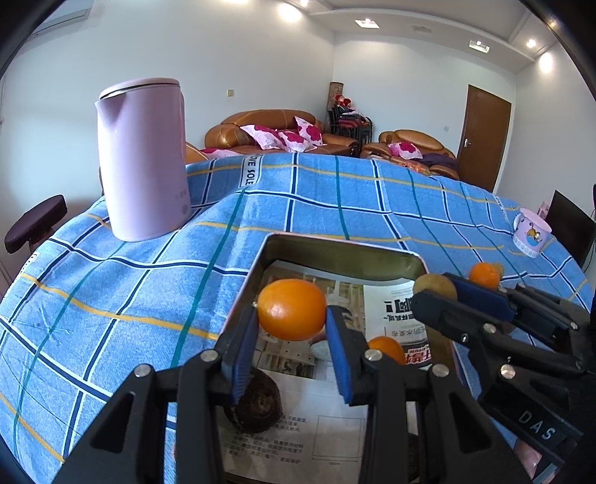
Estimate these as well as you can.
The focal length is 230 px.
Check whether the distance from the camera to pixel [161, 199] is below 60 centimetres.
Yes.
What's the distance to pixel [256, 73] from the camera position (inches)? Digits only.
85.7
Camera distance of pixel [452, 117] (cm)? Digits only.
263.2
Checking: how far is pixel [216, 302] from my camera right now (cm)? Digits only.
19.1
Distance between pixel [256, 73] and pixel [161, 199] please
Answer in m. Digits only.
2.948
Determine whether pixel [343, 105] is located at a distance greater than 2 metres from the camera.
Yes.
